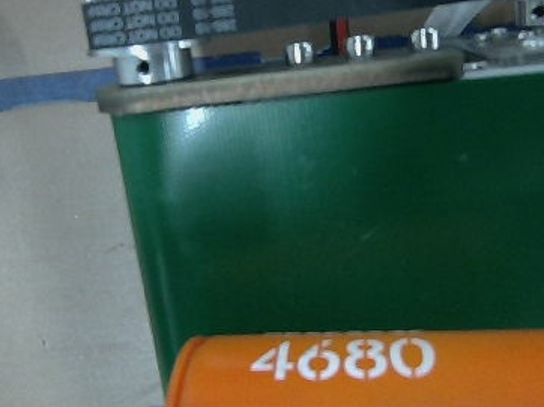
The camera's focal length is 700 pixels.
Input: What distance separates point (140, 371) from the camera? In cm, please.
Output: Estimated at 25.3 centimeters.
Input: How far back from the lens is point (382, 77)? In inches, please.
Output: Maybe 5.8 inches.
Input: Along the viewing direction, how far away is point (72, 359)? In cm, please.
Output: The depth is 25.3 centimeters.
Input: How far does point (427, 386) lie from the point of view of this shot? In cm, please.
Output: Its depth is about 12.9 centimeters.
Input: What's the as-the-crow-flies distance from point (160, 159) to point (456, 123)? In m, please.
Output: About 0.066 meters apart.
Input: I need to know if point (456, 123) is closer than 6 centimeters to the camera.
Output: No
